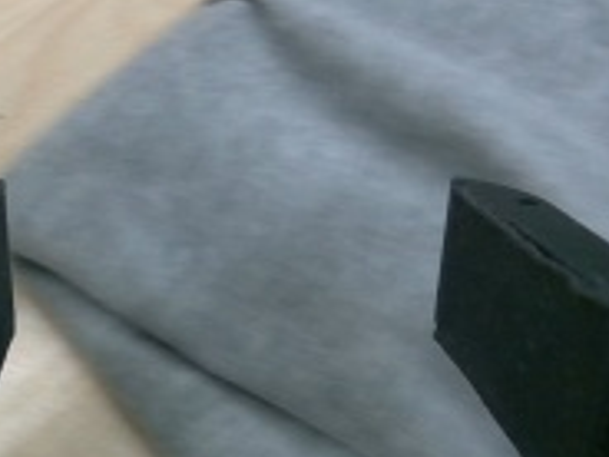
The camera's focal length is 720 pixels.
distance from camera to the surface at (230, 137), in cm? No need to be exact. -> ~17 cm
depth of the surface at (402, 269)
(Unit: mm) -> ~171 mm
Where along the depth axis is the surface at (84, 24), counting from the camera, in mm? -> ~189 mm
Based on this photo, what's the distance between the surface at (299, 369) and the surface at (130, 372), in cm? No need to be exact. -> ~4 cm
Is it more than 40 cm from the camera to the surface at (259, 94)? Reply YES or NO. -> NO
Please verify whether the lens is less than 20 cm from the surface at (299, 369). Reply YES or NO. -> YES
